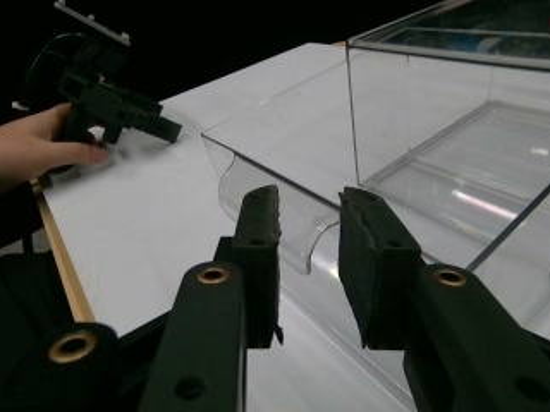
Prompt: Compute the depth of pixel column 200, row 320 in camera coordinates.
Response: 0.060 m.

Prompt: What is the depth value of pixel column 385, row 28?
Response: 0.240 m.

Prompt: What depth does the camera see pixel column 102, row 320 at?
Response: 0.241 m.

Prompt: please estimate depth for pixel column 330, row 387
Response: 0.178 m.

